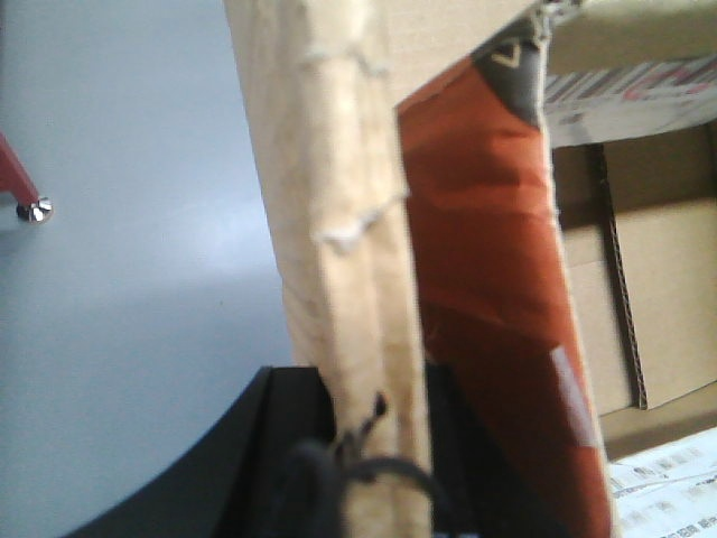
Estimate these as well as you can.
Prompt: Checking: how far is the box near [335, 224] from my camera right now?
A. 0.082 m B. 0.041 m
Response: A.

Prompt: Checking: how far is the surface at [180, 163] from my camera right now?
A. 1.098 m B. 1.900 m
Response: A.

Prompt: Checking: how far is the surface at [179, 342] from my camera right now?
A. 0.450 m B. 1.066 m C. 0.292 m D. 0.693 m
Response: B.

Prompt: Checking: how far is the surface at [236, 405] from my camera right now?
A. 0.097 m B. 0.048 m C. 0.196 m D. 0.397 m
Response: A.

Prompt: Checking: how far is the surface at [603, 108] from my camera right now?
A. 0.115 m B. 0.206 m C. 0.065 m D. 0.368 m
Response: B.

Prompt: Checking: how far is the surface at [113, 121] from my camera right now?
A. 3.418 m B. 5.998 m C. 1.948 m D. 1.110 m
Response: D.

